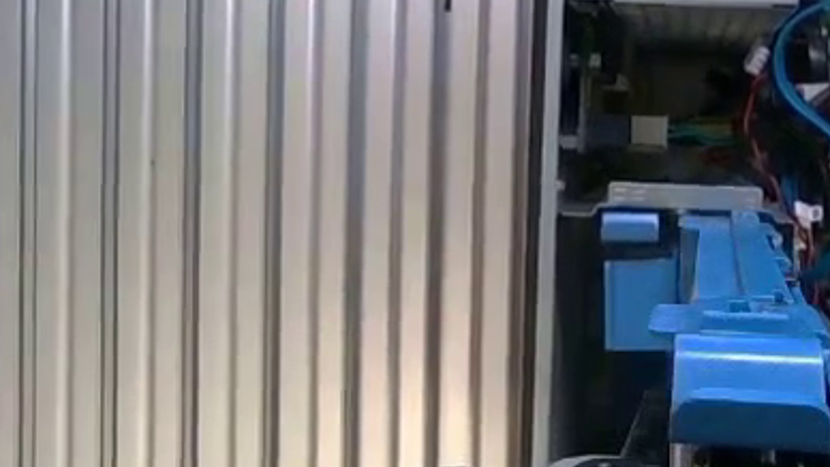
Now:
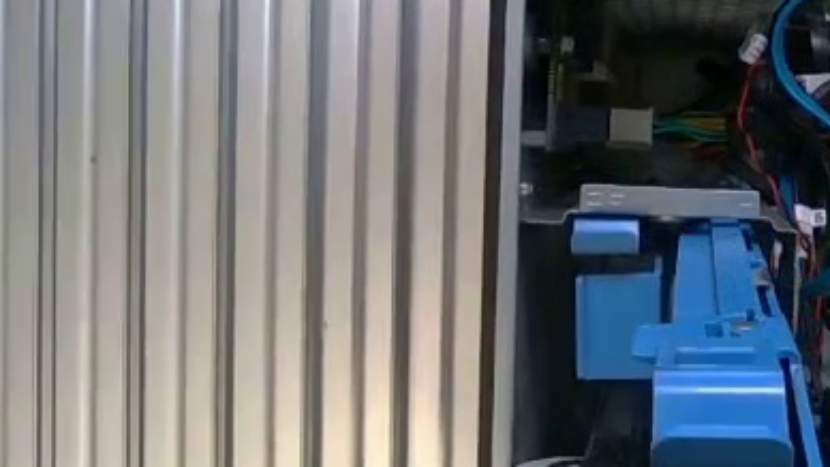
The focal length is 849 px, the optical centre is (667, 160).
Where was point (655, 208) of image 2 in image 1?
[672, 203]
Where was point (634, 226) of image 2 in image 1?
[654, 217]
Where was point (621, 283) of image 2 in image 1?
[643, 268]
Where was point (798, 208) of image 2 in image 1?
[798, 205]
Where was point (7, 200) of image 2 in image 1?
[73, 198]
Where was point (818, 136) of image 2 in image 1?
[815, 140]
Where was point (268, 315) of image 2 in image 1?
[311, 304]
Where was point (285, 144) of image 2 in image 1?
[328, 147]
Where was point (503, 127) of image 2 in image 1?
[544, 132]
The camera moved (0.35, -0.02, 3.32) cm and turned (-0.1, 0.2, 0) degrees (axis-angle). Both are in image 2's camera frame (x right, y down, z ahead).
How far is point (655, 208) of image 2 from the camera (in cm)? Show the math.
In image 1: (672, 203)
Lens distortion: small
Corrected for the turn = (672, 203) rotated by (0.1, -0.2, 0) degrees = (669, 202)
Disparity in x = 669 - 655 = 14 px
Pixels from centre = 669 - 667 = 2 px
Depth = (focal length × move right - pixels from centre × move ahead) / disparity = (849 × 0.35 - 2 × 3.32) / 14 = (297.15 - 6.64) / 14 = 290.51 / 14 = 20.8 cm
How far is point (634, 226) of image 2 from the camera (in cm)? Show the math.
In image 1: (654, 217)
Lens distortion: small
Corrected for the turn = (654, 217) rotated by (0.1, -0.2, 0) degrees = (651, 216)
Disparity in x = 651 - 634 = 17 px
Pixels from centre = 651 - 667 = -16 px
Depth = (focal length × move right - pixels from centre × move ahead) / disparity = (849 × 0.35 - (-16) × 3.32) / 17 = (297.15 - (-53.12)) / 17 = 350.27 / 17 = 20.6 cm
